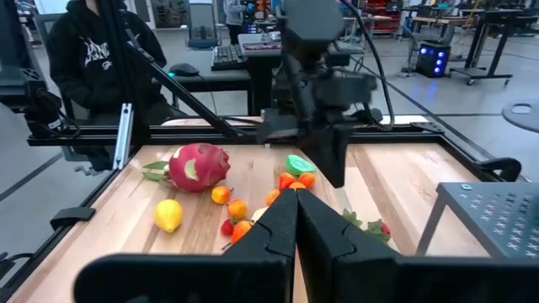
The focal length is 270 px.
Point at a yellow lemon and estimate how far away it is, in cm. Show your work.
Position in the image: (167, 214)
Opposite edges: (168, 199), (168, 231)
Size in pixels = 231 - 199 = 32 px
Actual size ~ 4.8 cm
Depth = focal length * actual size / size in pixels = 270 * 4.8 / 32 = 40.5 cm
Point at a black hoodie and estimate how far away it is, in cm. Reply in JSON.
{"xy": [82, 72], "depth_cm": 111.2}
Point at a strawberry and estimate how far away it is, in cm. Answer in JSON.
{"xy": [227, 227], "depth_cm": 41.0}
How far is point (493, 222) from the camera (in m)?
0.240
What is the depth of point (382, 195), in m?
0.493
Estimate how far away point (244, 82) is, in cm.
104.5
